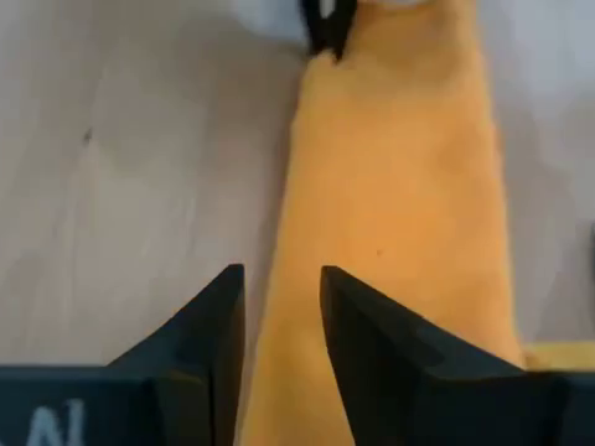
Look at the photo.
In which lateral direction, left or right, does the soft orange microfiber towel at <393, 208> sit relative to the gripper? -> right
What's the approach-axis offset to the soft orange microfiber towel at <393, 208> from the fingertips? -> 5.9 cm
